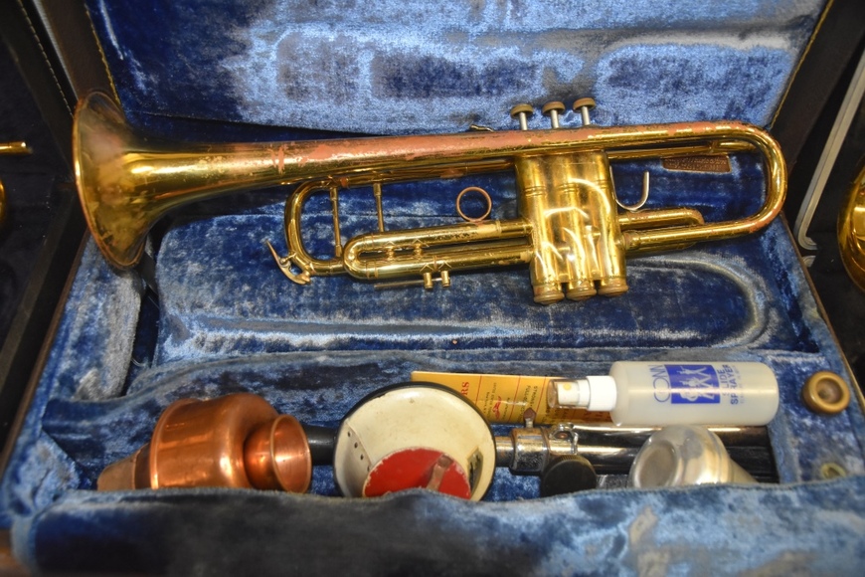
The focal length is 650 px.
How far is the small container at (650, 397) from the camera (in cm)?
39.5
